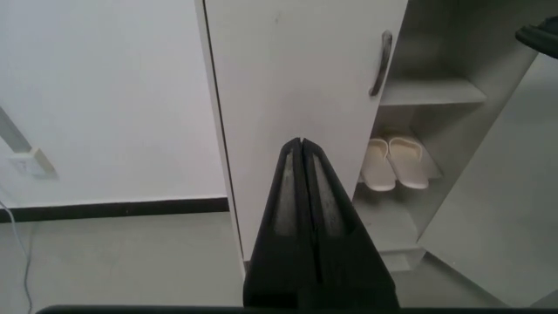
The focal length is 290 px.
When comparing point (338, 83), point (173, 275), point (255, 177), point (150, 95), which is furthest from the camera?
point (173, 275)

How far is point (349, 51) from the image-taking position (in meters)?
0.365

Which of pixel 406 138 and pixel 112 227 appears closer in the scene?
pixel 406 138

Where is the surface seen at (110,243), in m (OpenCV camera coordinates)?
(-0.521, 0.263, 0.892)

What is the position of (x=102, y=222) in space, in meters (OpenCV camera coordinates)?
(-0.575, 0.208, 0.941)

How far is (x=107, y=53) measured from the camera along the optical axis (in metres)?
0.607

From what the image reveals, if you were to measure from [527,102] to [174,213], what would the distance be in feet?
3.072

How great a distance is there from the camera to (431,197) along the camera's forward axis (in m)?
0.703

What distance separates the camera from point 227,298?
31.02 inches

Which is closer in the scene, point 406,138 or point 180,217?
point 406,138

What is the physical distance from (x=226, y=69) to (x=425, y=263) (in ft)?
2.794

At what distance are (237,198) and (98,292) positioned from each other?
58.1cm

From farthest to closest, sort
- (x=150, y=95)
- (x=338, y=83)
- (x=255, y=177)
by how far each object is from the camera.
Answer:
(x=150, y=95), (x=255, y=177), (x=338, y=83)

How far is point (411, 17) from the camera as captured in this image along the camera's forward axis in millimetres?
608

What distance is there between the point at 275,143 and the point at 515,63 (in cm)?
40.6

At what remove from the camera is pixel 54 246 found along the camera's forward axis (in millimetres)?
885

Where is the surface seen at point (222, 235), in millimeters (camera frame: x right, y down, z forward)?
(-173, 243, 916)

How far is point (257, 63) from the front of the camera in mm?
360

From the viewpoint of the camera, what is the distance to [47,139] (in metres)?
0.740

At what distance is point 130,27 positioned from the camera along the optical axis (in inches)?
22.72

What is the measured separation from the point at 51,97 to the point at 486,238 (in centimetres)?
101.7

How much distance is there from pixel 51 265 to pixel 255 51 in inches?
36.54
